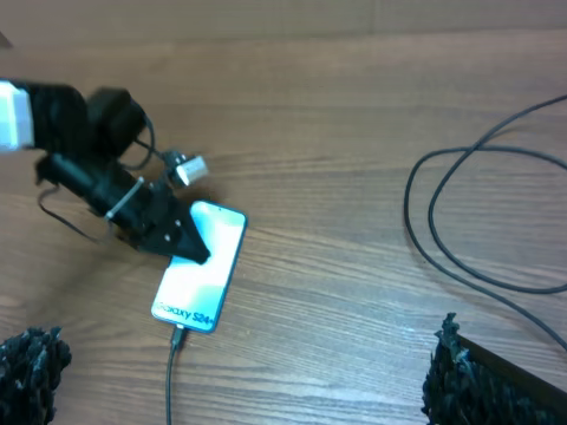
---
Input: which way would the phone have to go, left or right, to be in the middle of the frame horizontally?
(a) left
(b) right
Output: (b) right
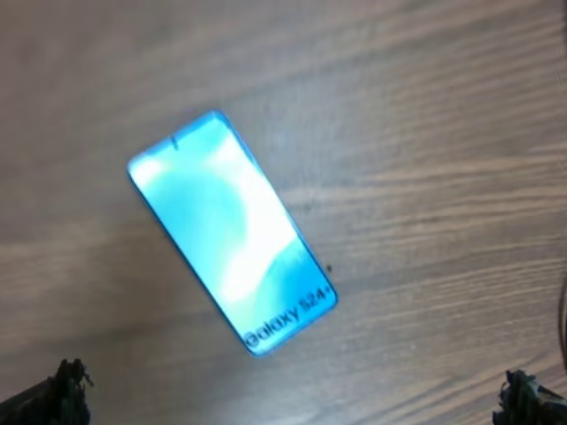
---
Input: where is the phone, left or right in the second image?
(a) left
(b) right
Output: (a) left
